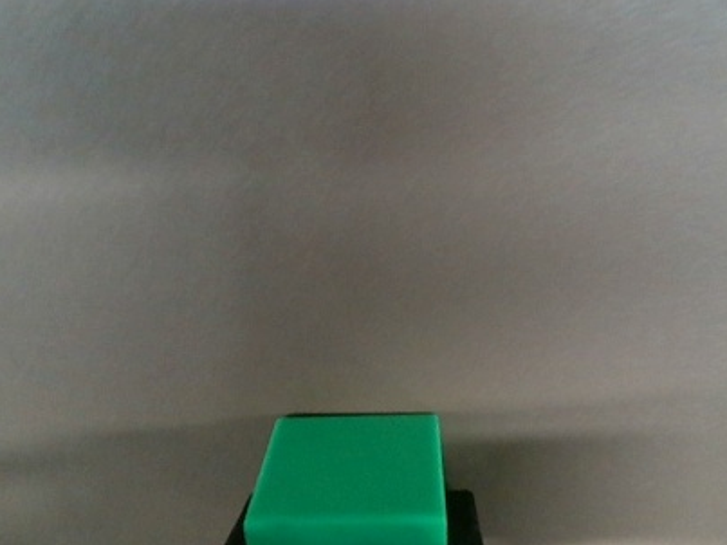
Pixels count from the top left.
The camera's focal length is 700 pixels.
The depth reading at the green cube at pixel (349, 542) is 4.5 inches.
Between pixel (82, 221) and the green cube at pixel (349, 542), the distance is 3.1 inches.
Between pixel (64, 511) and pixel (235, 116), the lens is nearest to pixel (235, 116).
